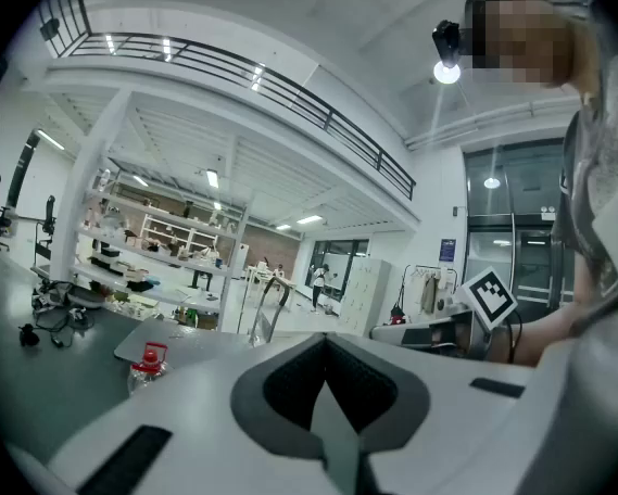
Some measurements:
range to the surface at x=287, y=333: 2.62 meters
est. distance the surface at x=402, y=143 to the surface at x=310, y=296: 5.51 meters
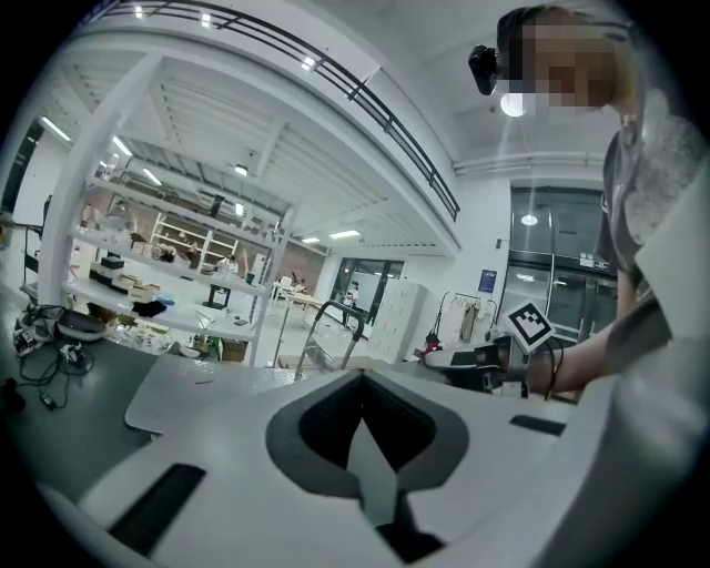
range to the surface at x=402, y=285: 3.84 meters
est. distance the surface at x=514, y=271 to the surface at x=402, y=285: 2.54 meters
